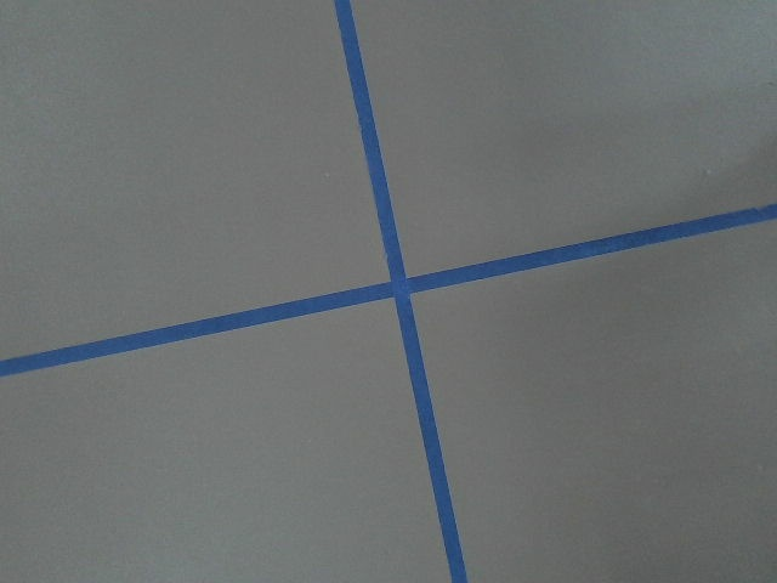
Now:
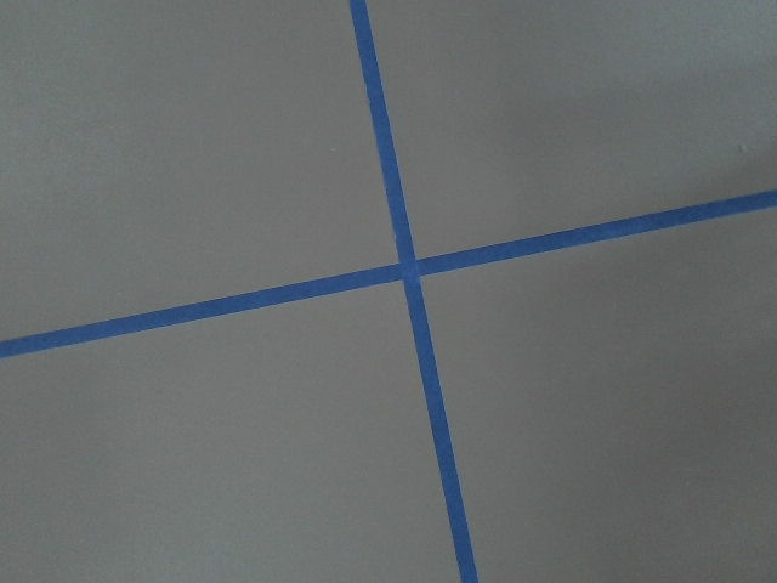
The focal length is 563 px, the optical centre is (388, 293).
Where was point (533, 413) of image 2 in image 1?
[516, 419]
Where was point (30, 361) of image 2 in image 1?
[38, 378]
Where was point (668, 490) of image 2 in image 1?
[638, 487]
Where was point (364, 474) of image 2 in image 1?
[360, 478]
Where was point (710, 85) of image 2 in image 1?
[679, 113]
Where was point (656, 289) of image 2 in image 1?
[628, 304]
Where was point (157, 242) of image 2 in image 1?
[159, 263]
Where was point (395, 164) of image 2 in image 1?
[386, 188]
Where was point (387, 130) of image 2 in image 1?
[379, 155]
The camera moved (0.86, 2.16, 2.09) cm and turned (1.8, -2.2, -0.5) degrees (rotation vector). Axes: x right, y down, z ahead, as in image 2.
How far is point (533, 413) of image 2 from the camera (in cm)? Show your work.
Match in image 1: (516, 419)
Lens distortion: small
Corrected for the turn = (516, 419) rotated by (-1.8, 2.2, 0.5) degrees = (539, 440)
Parallax in y = 440 - 413 = 27 px
Pixels from centre = 440 - 293 = 147 px
Depth = (focal length × move down - pixels from centre × move ahead) / parallax = (563 × 2.16 - 147 × 2.09) / 27 = (1216.08 - 307.23) / 27 = 908.85 / 27 = 33.7 cm
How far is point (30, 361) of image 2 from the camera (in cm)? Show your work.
Match in image 1: (38, 378)
Lens distortion: small
Corrected for the turn = (38, 378) rotated by (-1.8, 2.2, 0.5) degrees = (65, 391)
Parallax in x = 65 - 30 = 35 px
Pixels from centre = 65 - 388 = -323 px
Depth = (focal length × move right - pixels from centre × move ahead) / parallax = (563 × 0.86 - (-323) × 2.09) / 35 = (484.18 - (-675.07)) / 35 = 1159.25 / 35 = 33.1 cm
